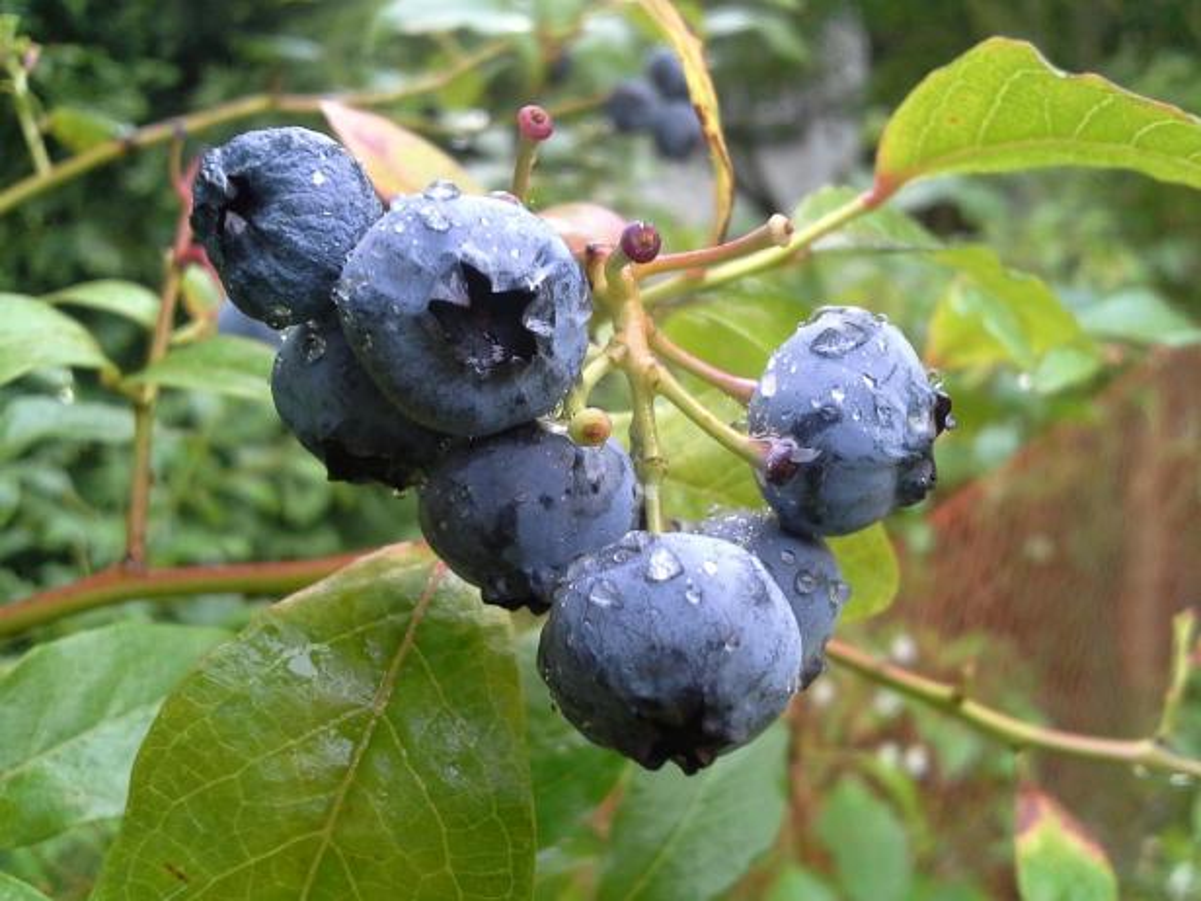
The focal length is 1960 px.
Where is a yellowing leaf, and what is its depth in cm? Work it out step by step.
Position in the image: (392, 153)
Endpoints: (322, 112), (482, 192)
Apparent size = √((482 - 322)² + (192 - 112)²) = 179 px
True size ≈ 1.2 cm
Depth = focal length × true size / apparent size = 1960 × 1.2 / 179 = 13.1 cm
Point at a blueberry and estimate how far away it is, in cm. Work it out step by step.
Position in the image: (669, 648)
Endpoints: (542, 638), (800, 660)
Apparent size = √((800 - 542)² + (660 - 638)²) = 259 px
True size ≈ 1.4 cm
Depth = focal length × true size / apparent size = 1960 × 1.4 / 259 = 10.6 cm
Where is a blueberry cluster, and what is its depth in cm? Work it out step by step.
Position in the image: (533, 498)
Endpoints: (199, 182), (831, 626)
Apparent size = √((831 - 199)² + (626 - 182)²) = 772 px
True size ≈ 4.2 cm
Depth = focal length × true size / apparent size = 1960 × 4.2 / 772 = 10.7 cm
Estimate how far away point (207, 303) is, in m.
0.179
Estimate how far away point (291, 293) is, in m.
0.107
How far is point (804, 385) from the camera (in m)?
0.109
